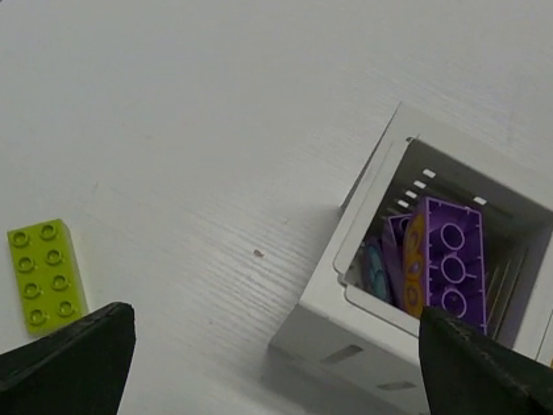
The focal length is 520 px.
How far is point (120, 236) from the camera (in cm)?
33.2
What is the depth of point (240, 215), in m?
0.346
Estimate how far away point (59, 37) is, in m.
0.366
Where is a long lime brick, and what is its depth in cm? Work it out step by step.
Location: (46, 276)
Edge pixels: (18, 284), (78, 271)
Apparent span = sqrt((78 - 18)^2 + (284 - 271)^2) = 61 px
True span ≈ 3.4 cm
Depth = focal length * true span / apparent span = 520 * 3.4 / 61 = 29.0 cm
